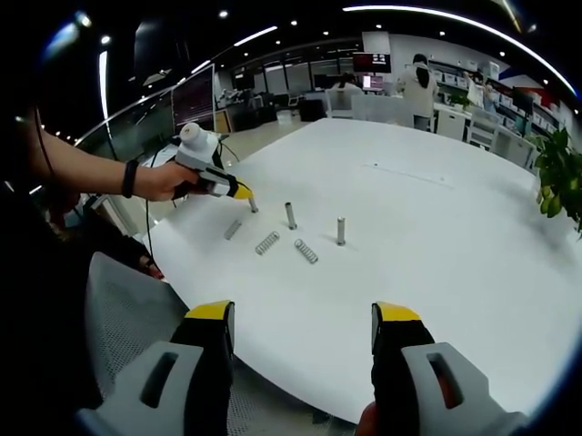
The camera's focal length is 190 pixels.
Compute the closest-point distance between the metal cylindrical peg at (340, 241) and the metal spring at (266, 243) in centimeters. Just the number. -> 11
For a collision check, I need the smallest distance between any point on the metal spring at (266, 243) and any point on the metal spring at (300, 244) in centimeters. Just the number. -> 4
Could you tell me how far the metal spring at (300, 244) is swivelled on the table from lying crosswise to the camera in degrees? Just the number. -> 60
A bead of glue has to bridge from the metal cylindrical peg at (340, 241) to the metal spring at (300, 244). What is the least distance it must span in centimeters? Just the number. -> 5
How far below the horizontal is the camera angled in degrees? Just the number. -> 40
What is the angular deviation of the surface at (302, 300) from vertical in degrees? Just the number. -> 90
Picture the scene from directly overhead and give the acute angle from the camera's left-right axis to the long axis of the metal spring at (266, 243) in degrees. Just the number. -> 48
